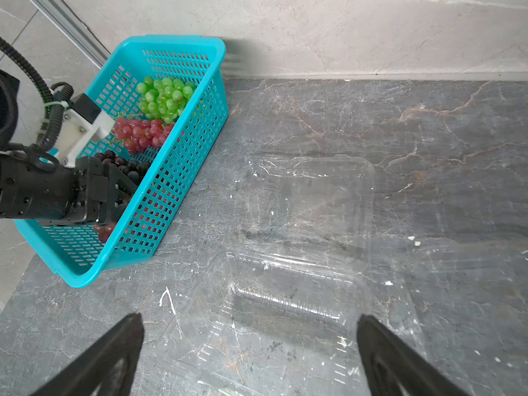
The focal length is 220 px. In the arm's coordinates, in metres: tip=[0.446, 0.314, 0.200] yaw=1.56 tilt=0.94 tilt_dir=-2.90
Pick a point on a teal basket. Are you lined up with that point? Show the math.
Teal basket: pixel (184, 56)
Spot straight below the gripper: (305, 316)
Offset right in the image ≈ -0.156 m
Offset up in the image ≈ 0.360 m
Image right, in the arm's axes = (cos(yaw), sin(yaw)) = (cos(1.56), sin(1.56)) = (0.011, 1.000)
Image up, in the arm's axes = (-sin(yaw), cos(yaw)) = (-1.000, 0.011)
Move = offset right * image right + offset up * image up = -0.156 * (0.011, 1.000) + 0.360 * (-1.000, 0.011) = (-0.362, -0.152) m
New position = tip + move = (0.446, 0.314) + (-0.362, -0.152) = (0.084, 0.162) m
Distance to move = sqrt((-0.362)^2 + (-0.152)^2) = 0.393 m
Lined up (within 0.02 m)? 0.393 >= 0.02, so no
